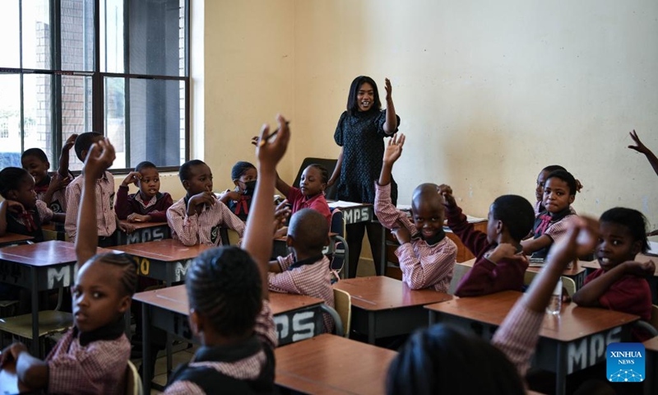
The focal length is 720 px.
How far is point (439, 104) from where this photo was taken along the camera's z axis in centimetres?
632

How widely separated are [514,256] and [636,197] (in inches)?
105

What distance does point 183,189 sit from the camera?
6859mm

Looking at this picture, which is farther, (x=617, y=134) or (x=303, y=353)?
(x=617, y=134)

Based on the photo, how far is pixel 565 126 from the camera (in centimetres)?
553

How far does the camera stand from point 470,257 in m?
5.78

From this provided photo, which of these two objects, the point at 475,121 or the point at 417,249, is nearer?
the point at 417,249

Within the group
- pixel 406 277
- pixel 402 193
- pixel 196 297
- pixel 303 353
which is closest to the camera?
pixel 196 297

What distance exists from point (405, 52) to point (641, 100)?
7.16ft

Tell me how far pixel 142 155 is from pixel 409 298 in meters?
4.21

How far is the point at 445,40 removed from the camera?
6.25 metres

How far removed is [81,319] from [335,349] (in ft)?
2.54

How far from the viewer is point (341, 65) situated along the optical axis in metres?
7.14

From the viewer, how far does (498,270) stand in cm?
295

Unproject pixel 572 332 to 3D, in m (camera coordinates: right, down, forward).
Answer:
(0.81, 0.45, 2.41)

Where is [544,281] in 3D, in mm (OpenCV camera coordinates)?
(455, 178, 1530)

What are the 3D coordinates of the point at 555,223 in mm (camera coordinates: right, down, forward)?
(1242, 142, 3961)

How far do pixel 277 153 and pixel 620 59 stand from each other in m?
4.20

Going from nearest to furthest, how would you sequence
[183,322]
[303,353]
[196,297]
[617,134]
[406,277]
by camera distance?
[196,297]
[303,353]
[183,322]
[406,277]
[617,134]

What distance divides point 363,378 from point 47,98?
4.91m

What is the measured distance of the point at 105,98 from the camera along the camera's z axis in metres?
6.40

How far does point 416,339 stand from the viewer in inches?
38.4

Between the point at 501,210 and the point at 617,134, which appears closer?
the point at 501,210
